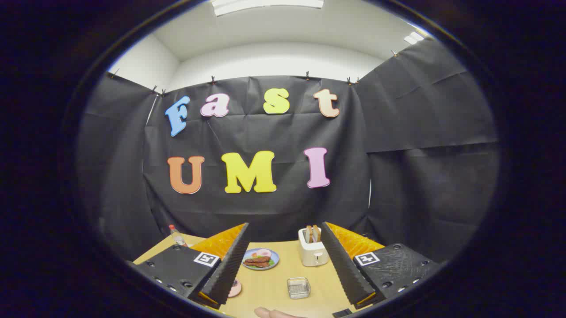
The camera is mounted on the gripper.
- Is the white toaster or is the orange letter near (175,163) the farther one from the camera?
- The orange letter
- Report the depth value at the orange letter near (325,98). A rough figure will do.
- Approx. 1.00m
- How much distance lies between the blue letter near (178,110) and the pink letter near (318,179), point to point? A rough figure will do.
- Approx. 1.30m
